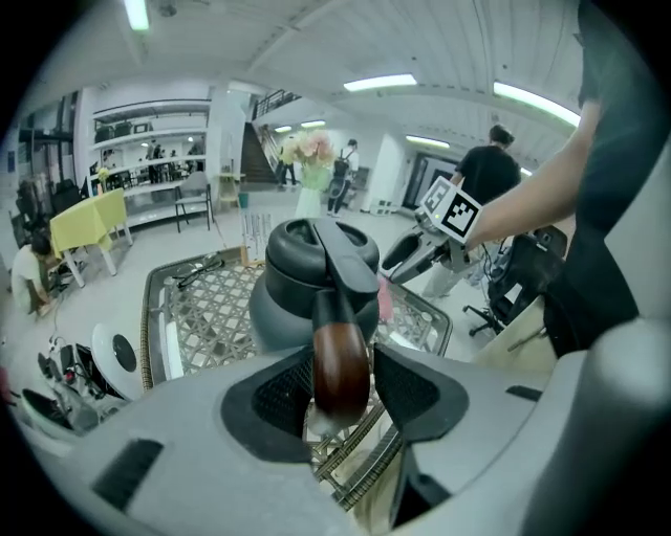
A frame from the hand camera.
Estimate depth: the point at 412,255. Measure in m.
about 0.264 m
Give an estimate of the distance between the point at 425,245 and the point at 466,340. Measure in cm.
about 149.0 cm
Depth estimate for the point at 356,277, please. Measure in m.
about 0.078 m
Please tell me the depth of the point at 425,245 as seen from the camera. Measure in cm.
about 24.9 cm
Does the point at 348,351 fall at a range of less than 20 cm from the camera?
yes
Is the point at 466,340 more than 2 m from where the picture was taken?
no
